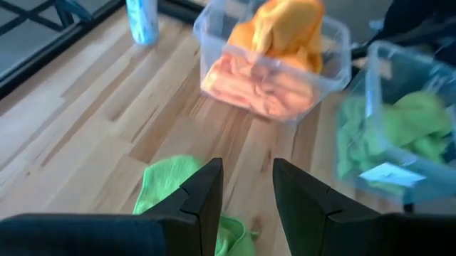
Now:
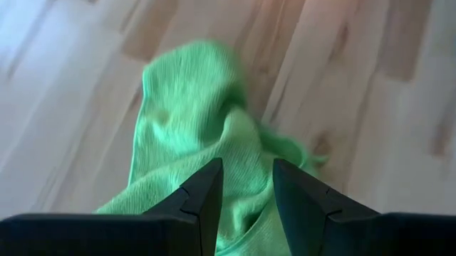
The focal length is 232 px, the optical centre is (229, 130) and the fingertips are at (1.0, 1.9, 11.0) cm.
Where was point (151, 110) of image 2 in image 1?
[147, 197]
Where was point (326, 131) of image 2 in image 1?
[259, 215]
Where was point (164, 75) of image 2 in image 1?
[159, 174]
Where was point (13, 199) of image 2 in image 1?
out of view
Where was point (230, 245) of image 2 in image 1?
out of view
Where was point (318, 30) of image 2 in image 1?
[254, 153]
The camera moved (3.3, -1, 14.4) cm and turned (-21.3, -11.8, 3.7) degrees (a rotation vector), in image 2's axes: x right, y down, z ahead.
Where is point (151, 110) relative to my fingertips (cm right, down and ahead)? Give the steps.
Same point in image 1: (147, 197)
Lens distortion: small
Without the rotation = (147, 197) rotated by (21.3, 11.8, -3.7) degrees = (202, 111)
Shift in x = 202 - 151 = 51 px
Pixels from centre = 202 - 229 = -27 px
Depth = (focal length × move right - pixels from centre × move ahead) / shift = (232 × 3.3 - (-27) × 14.4) / 51 = (765.6 - (-388.8)) / 51 = 1154.4 / 51 = 22.6 cm
Right of the camera = (x - centre x) × depth / focal length = (151 - 229) × 22.6 / 232 = -7.6 cm
Down from the camera = (y - centre y) × depth / focal length = (110 - 130) × 22.6 / 232 = -1.9 cm
From the fingertips = (right, down, depth) - fingertips = (-7.6, -1.9, 22.6) - (1.0, 1.9, 11.0) = (-8.6, -3.8, 11.6) cm
Is that point where the fingertips would close? no
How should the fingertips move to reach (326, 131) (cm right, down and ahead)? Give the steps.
Same point in image 1: (259, 215)
Lens distortion: small
Without the rotation = (259, 215) rotated by (21.3, 11.8, -3.7) degrees = (309, 123)
Shift in x = 309 - 326 = -17 px
Pixels from centre = 309 - 229 = 80 px
Depth = (focal length × move right - pixels from centre × move ahead) / shift = (232 × 3.3 - 80 × 14.4) / (-17) = (765.6 - 1152) / (-17) = -386.4 / (-17) = 22.7 cm
Right of the camera = (x - centre x) × depth / focal length = (326 - 229) × 22.7 / 232 = 9.5 cm
Down from the camera = (y - centre y) × depth / focal length = (131 - 130) × 22.7 / 232 = 0.1 cm
From the fingertips = (right, down, depth) - fingertips = (9.5, 0.1, 22.7) - (1.0, 1.9, 11.0) = (8.5, -1.8, 11.7) cm
Is that point where the fingertips would close? no
